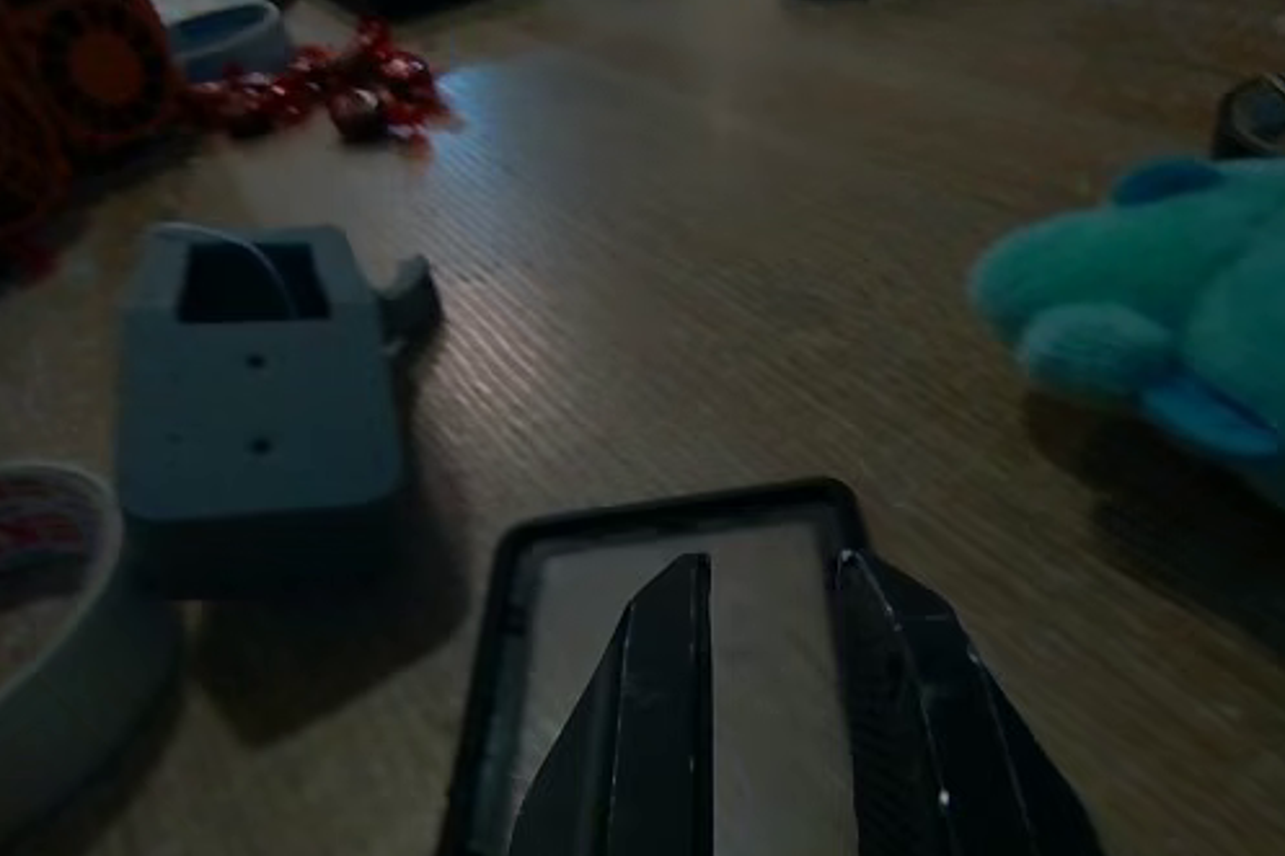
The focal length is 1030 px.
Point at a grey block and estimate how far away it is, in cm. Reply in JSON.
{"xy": [259, 389], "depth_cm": 18.5}
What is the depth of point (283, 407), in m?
0.18
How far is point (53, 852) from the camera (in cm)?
16.2
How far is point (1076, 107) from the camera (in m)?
0.30
